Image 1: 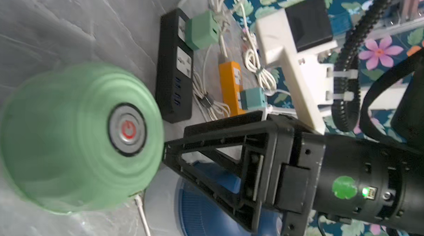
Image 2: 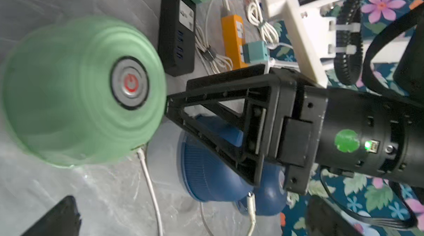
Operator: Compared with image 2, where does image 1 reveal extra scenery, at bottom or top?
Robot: top
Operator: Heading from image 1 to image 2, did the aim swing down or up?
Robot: down
